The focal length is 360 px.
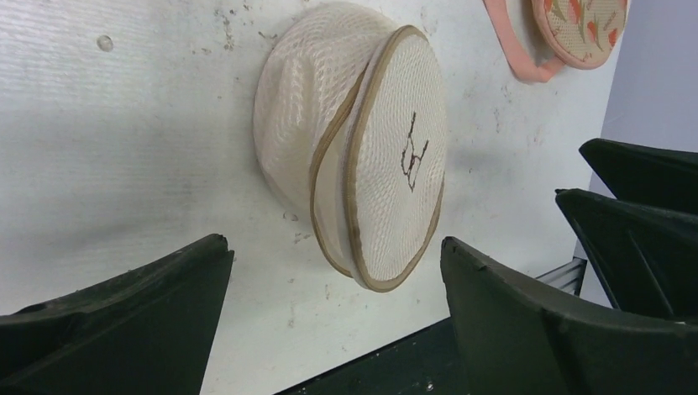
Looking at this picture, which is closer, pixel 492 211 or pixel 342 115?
pixel 342 115

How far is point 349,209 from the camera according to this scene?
17.1 centimetres

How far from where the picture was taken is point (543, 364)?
7.0 centimetres

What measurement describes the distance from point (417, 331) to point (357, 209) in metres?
0.272

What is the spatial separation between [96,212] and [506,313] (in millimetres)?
192

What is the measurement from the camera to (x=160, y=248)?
0.672 ft

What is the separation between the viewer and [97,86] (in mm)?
171

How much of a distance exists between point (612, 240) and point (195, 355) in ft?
0.701

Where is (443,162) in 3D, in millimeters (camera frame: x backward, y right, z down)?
(-287, 75, -27)

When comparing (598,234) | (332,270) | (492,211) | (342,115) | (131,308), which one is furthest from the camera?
(492,211)

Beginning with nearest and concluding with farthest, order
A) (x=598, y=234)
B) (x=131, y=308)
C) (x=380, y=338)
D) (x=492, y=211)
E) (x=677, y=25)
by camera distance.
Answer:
(x=131, y=308) → (x=598, y=234) → (x=380, y=338) → (x=492, y=211) → (x=677, y=25)

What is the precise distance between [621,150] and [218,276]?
0.260m

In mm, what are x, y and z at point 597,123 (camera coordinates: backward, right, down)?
(-617, 423, -126)

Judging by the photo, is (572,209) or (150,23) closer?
(150,23)

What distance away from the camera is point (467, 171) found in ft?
1.288

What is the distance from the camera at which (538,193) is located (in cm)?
52.5

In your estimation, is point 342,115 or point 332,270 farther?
point 332,270

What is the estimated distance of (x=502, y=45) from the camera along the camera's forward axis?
1.255ft

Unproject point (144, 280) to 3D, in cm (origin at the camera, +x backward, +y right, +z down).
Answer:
(-9.2, -5.3, 2.1)

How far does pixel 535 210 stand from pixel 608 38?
0.769ft

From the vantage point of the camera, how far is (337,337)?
1.033 ft

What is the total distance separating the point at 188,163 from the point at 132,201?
35 mm

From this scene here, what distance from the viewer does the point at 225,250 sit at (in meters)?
0.140
